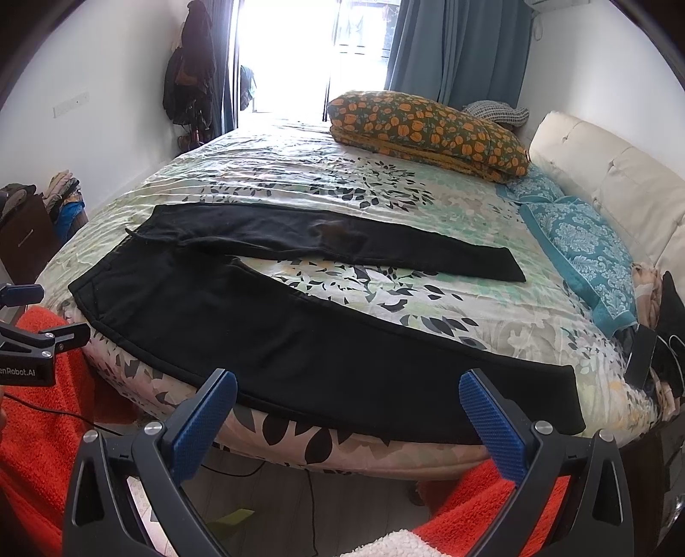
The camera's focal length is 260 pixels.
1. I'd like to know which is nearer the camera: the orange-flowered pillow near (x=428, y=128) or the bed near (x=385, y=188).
I'd say the bed.
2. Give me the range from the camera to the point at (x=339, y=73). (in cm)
I'd say 193.7cm.
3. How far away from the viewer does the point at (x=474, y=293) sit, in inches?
Roughly 18.2in from the viewpoint.
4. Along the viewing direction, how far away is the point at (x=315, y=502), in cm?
I'd say 51.9cm.
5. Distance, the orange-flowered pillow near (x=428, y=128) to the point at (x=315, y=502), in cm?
136.7cm
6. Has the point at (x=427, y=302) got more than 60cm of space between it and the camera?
No
